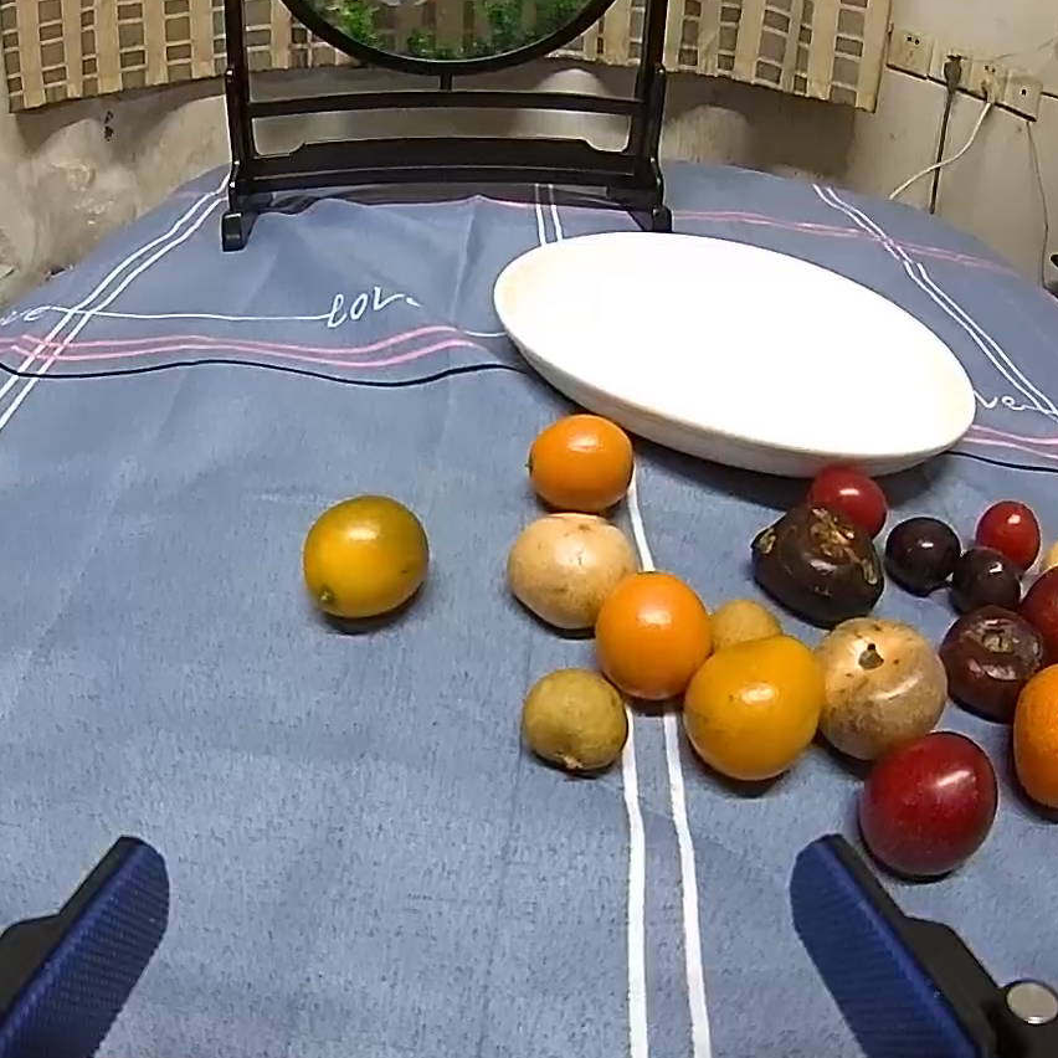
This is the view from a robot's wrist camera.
true width of the dull yellow-green round fruit at (x=576, y=717): 2.8 centimetres
nearest to cam (the dull yellow-green round fruit at (x=576, y=717)|the white plate): The dull yellow-green round fruit
